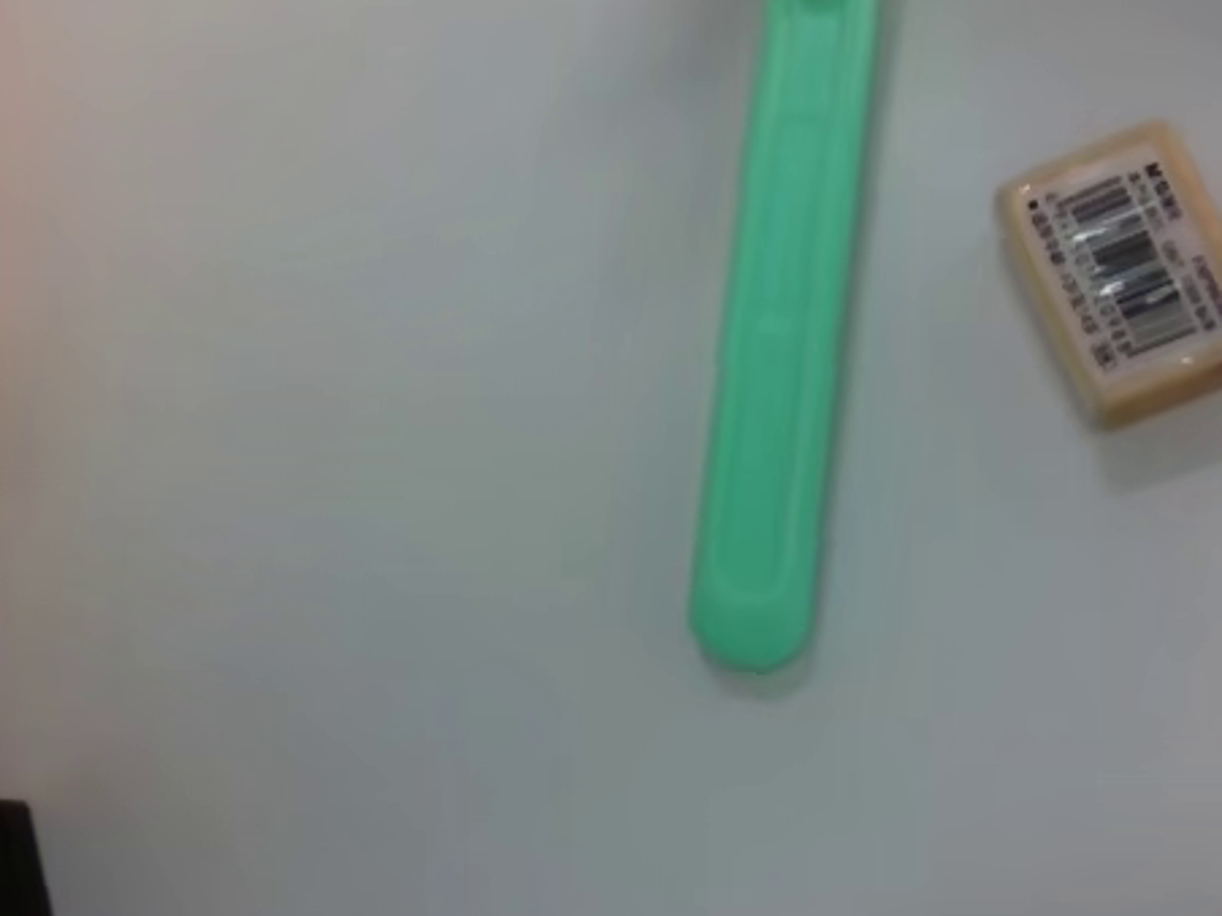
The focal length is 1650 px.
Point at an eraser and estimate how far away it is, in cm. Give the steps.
Position in the image: (1152, 307)
Endpoints: (1081, 151), (1193, 398)
Size in pixels = sqrt((1193 - 1081)^2 + (398 - 151)^2) = 271 px
Real size: about 3.4 cm
Depth = focal length * real size / size in pixels = 1650 * 3.4 / 271 = 20.7 cm
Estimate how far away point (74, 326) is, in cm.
27.9
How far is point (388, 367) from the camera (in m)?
0.253
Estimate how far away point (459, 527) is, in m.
0.242
